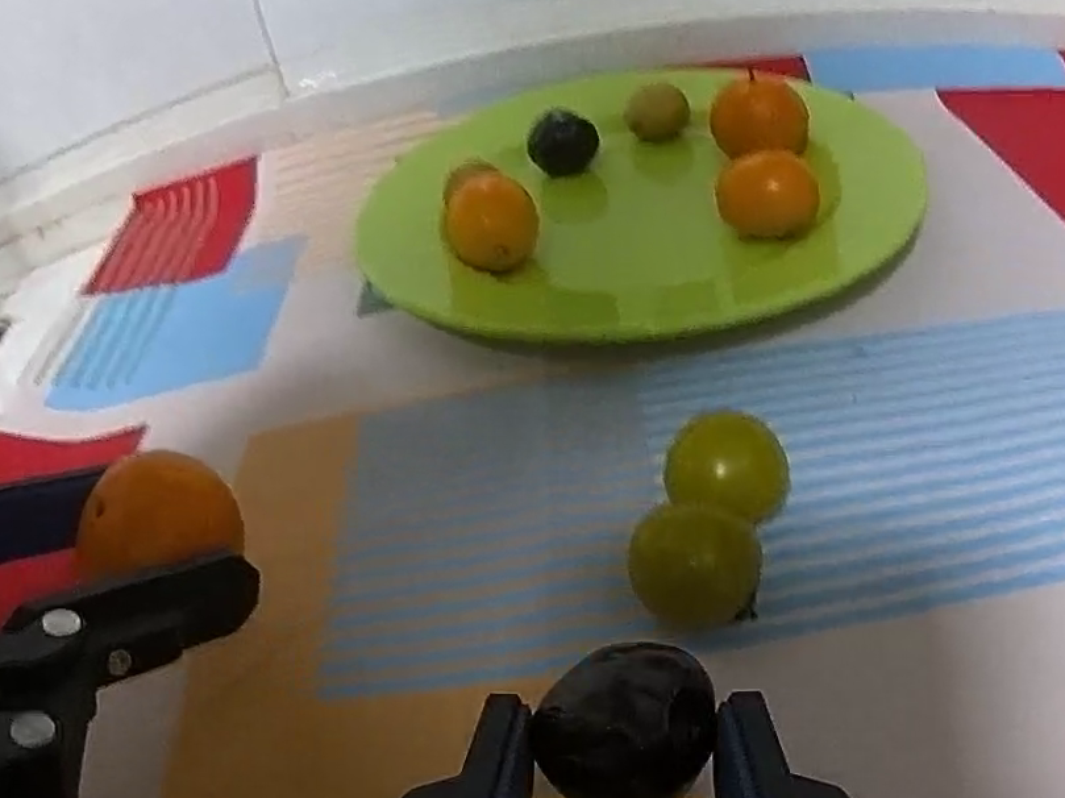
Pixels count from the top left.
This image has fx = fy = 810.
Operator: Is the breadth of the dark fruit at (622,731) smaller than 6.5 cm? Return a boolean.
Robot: True
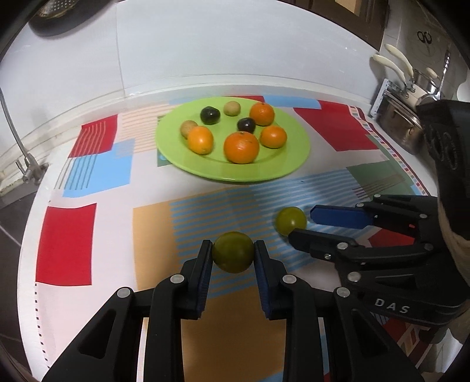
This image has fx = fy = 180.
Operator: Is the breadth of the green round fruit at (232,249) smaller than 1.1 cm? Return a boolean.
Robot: False
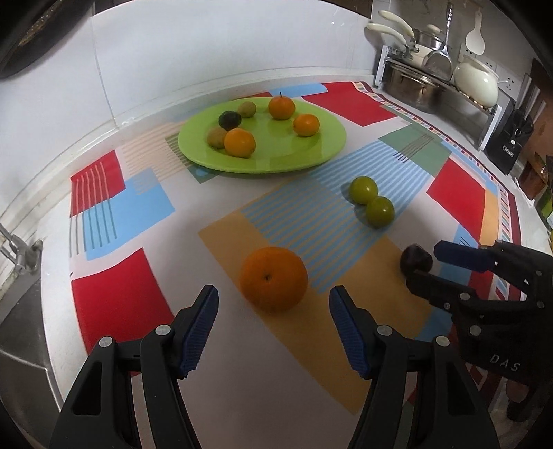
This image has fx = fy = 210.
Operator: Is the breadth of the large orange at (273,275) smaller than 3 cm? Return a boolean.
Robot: False
